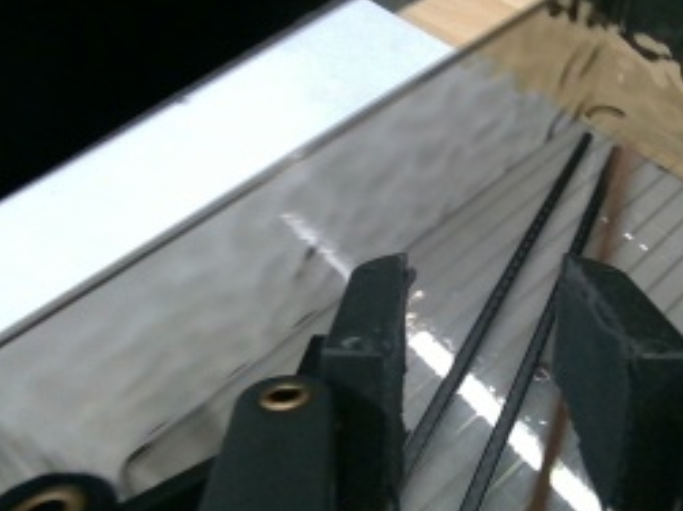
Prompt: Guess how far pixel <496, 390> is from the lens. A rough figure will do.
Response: Its depth is about 20 centimeters.

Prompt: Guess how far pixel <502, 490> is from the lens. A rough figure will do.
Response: Its depth is about 18 centimeters.

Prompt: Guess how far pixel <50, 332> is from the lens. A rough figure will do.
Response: Its depth is about 16 centimeters.

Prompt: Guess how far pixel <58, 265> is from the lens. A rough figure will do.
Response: Its depth is about 27 centimeters.

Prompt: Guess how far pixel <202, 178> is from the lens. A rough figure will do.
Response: Its depth is about 28 centimeters.

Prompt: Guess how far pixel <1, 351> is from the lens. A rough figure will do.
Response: Its depth is about 15 centimeters.

